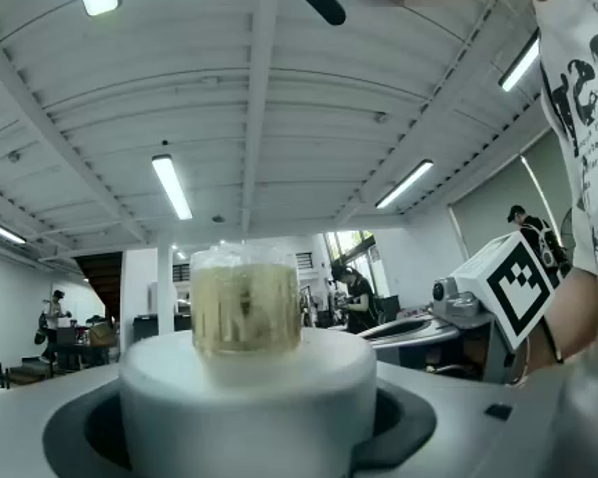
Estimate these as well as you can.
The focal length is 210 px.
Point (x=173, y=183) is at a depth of 2.02 metres.
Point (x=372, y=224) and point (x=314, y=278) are 2.34 metres apart.
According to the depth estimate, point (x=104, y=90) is 1.09 metres from the camera.
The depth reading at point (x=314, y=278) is 6.41 metres.
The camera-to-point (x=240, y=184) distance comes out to 2.99 metres.
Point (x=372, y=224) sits 5.33 metres from the camera.
